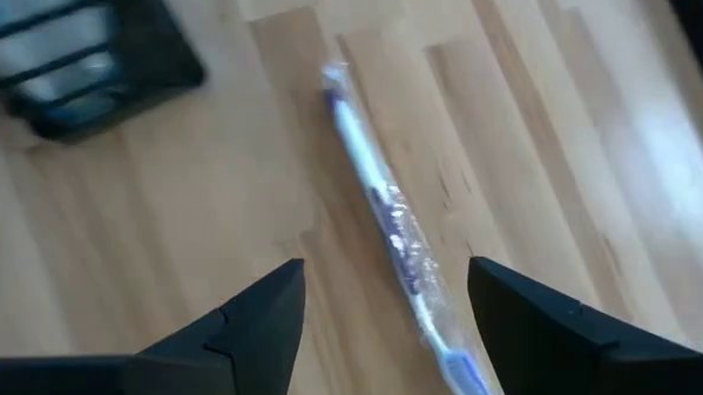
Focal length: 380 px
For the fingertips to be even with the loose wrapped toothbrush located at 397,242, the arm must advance 3.5 in.
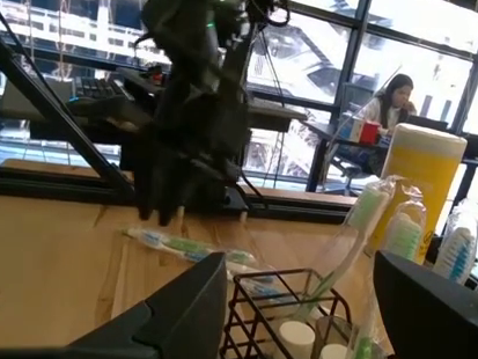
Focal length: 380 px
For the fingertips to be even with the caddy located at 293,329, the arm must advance 3.7 in.
